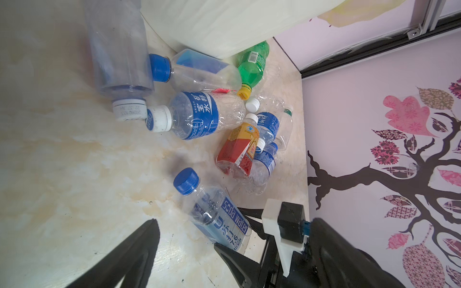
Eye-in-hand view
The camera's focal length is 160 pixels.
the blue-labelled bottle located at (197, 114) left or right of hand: left
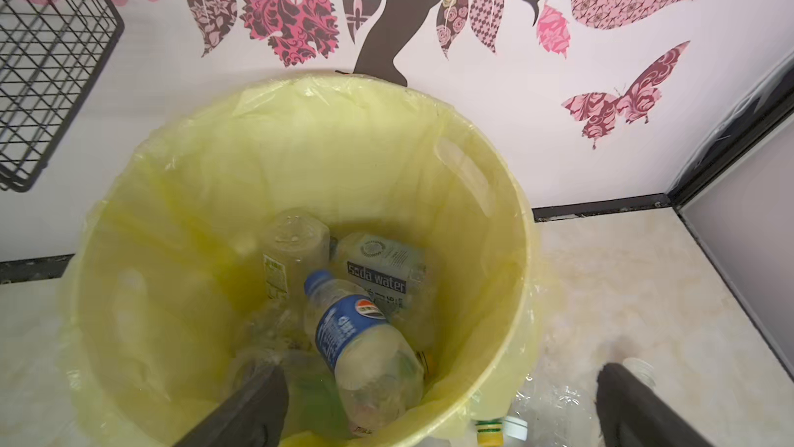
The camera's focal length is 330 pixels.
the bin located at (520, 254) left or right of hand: right
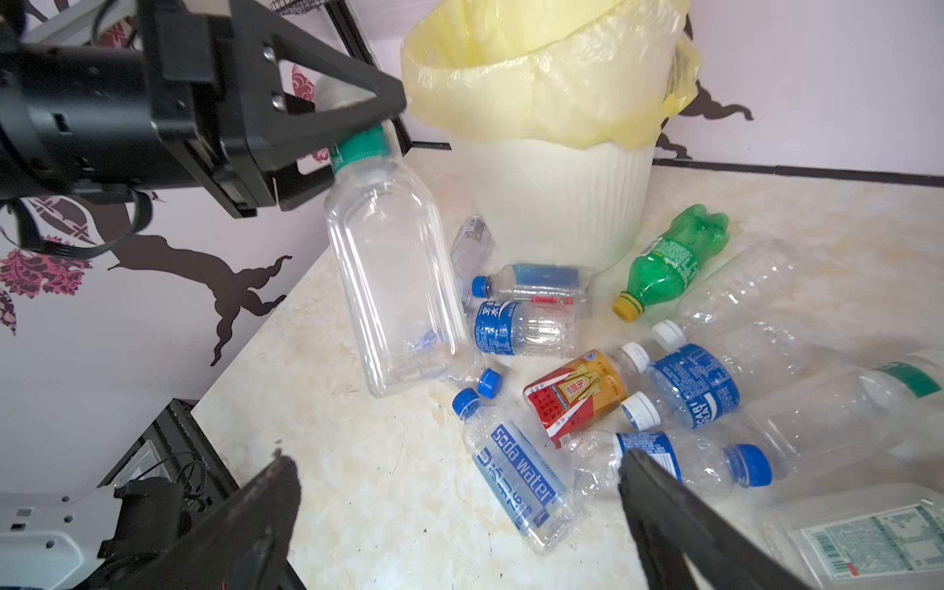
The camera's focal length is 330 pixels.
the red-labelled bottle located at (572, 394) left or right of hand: right
